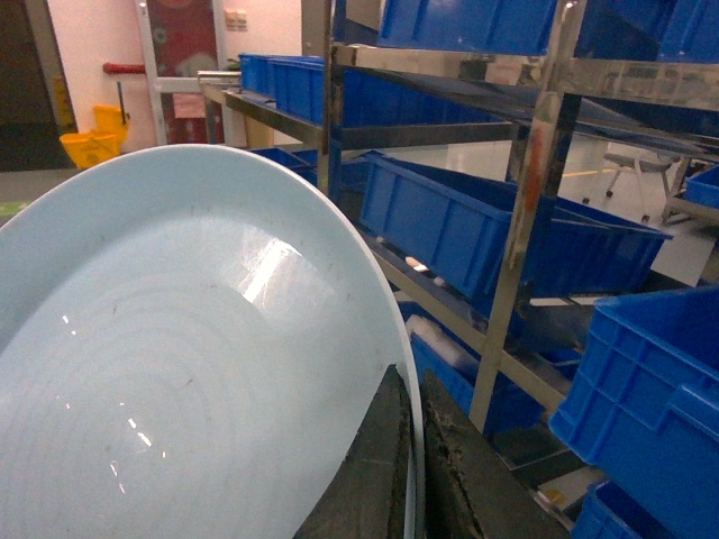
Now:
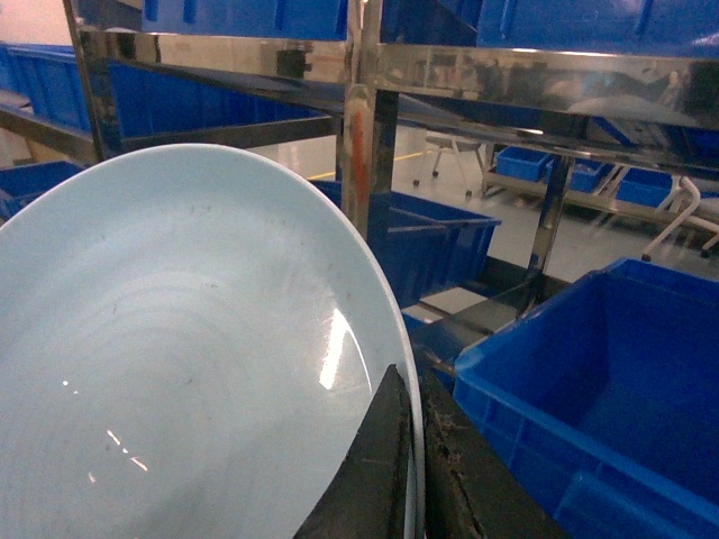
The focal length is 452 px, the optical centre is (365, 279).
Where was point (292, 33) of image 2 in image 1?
[499, 48]
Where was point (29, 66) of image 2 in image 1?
[281, 72]
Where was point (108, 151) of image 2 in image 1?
[331, 138]
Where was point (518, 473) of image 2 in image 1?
[634, 388]
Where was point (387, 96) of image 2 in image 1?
[570, 100]
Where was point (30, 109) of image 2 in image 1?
[274, 104]
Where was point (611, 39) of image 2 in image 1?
out of view
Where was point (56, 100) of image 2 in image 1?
[295, 98]
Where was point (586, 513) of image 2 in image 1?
[685, 415]
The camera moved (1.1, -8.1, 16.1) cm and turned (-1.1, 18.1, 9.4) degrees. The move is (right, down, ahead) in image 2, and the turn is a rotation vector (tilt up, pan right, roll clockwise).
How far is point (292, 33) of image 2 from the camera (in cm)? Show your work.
Same point in image 1: (499, 48)
Lens distortion: small
Corrected for the turn = (499, 48) rotated by (1.1, -18.1, -9.4) degrees = (315, 37)
Parallax in x = 315 - 292 = 23 px
Pixels from centre = 315 - 365 = -50 px
Depth = (focal length * move right - pixels from centre * move ahead) / parallax = (452 * 1.1 - (-50) * 16.1) / 23 = (497.2 - (-805)) / 23 = 1302.2 / 23 = 56.6 cm
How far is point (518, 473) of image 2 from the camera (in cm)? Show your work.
Same point in image 1: (634, 388)
Lens distortion: small
Corrected for the turn = (634, 388) rotated by (1.1, -18.1, -9.4) degrees = (478, 337)
Parallax in y = 337 - 473 = -136 px
Pixels from centre = 337 - 279 = 58 px
Depth = (focal length * move down - pixels from centre * move ahead) / parallax = (452 * (-8.1) - 58 * 16.1) / (-136) = (-3661.2 - 933.8) / (-136) = -4595 / (-136) = 33.8 cm
